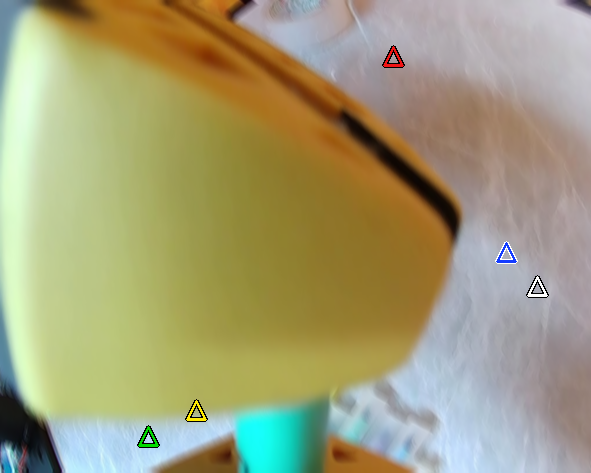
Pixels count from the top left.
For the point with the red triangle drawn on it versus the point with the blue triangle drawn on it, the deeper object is the point with the red triangle drawn on it.
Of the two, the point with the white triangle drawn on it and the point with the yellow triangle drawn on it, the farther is the point with the white triangle drawn on it.
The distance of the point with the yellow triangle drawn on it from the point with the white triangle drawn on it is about 22.8 cm.
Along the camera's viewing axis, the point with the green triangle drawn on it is 25.6 cm out.
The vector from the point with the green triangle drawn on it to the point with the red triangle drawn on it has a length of 39.1 cm.
